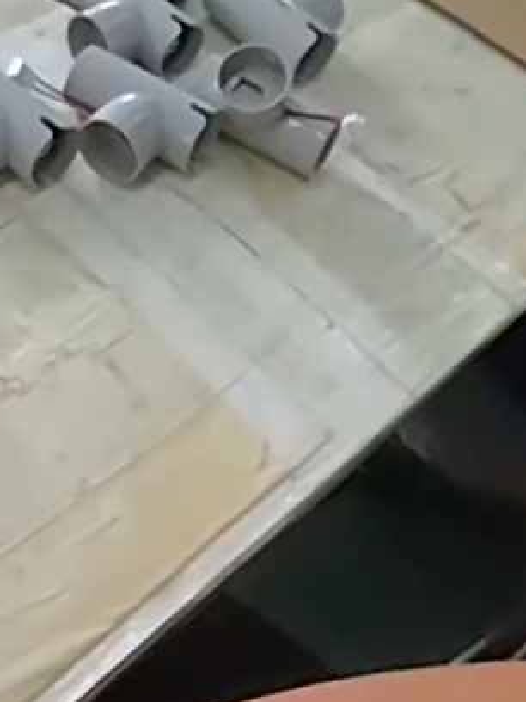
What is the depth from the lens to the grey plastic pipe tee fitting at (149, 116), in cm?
50.5
